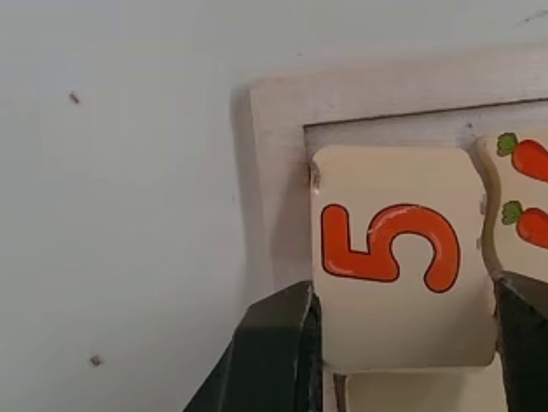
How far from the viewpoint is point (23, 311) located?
0.372 feet

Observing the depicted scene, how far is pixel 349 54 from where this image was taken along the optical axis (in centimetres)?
11.4

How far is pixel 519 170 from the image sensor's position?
10.9cm

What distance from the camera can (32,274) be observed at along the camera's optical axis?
4.47 inches

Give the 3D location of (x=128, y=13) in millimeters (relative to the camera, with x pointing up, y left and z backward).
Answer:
(31, 23, -114)

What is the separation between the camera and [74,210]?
114 millimetres

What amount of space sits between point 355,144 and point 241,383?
0.175 feet

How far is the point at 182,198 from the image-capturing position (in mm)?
114

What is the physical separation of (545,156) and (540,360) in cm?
4.3

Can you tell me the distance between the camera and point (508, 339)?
9.0 centimetres

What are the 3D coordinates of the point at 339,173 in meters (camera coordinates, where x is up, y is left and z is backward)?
(0.005, -0.010, -0.105)

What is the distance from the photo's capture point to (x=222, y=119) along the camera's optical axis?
4.47 inches

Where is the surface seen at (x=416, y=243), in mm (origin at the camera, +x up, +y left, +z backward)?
(-6, -21, -101)

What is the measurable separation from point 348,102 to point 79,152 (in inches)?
1.73

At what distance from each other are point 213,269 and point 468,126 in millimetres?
48

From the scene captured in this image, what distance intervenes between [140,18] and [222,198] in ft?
0.104

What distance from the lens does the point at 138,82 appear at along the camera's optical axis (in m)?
0.114
